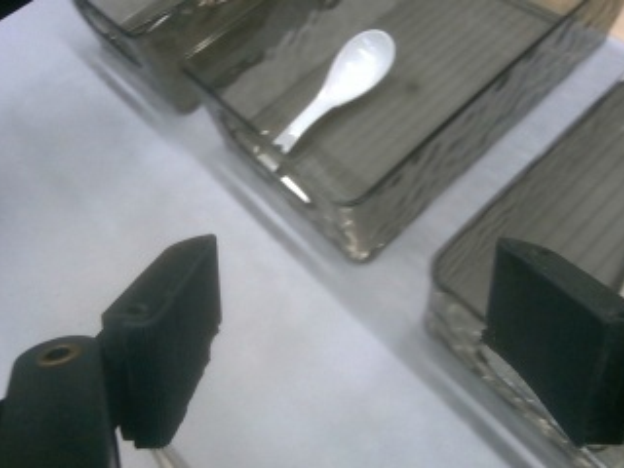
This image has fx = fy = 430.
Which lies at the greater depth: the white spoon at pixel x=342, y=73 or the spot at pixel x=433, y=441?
the white spoon at pixel x=342, y=73
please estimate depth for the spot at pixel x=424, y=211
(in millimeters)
270mm
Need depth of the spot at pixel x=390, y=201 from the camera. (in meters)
0.219m
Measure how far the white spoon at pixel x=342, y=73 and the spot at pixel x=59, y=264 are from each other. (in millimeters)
243mm
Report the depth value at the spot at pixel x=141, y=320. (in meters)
0.064m
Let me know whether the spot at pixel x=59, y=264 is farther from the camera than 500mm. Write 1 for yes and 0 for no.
0
